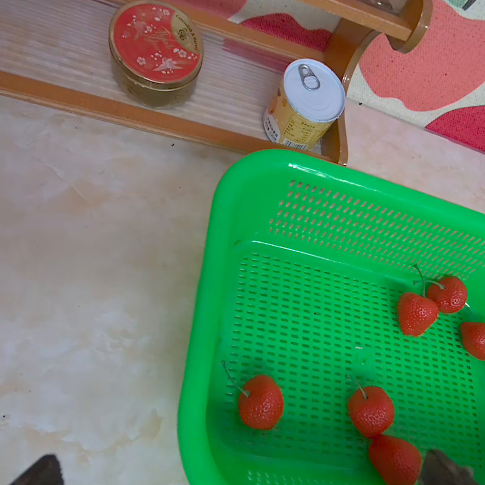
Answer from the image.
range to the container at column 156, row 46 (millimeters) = 370
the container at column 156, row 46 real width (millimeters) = 95
